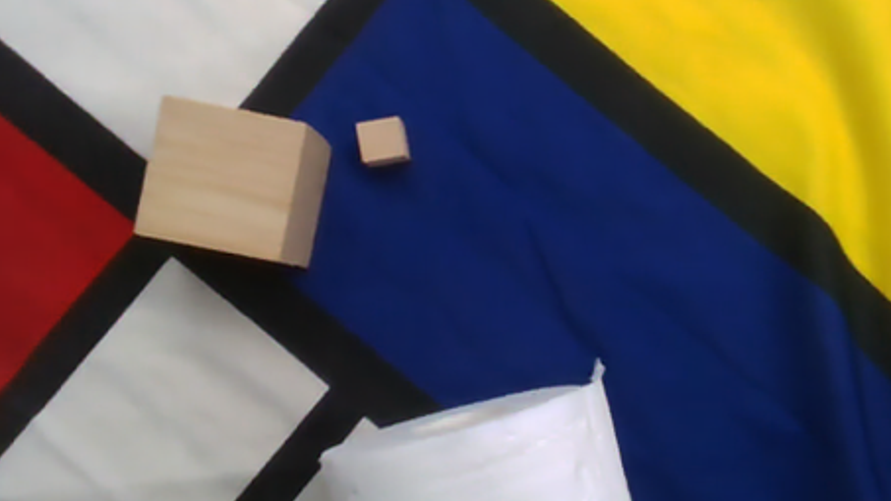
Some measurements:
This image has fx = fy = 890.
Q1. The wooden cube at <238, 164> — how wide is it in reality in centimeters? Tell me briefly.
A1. Measured across, the wooden cube at <238, 164> comes to 7.3 cm.

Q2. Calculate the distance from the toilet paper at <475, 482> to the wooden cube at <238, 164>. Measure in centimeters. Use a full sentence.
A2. The wooden cube at <238, 164> lies at a distance from the toilet paper at <475, 482> of about 16.3 cm.

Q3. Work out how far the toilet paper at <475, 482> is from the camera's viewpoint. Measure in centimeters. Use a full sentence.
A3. In this image, the depth of the toilet paper at <475, 482> is roughly 31.1 cm.

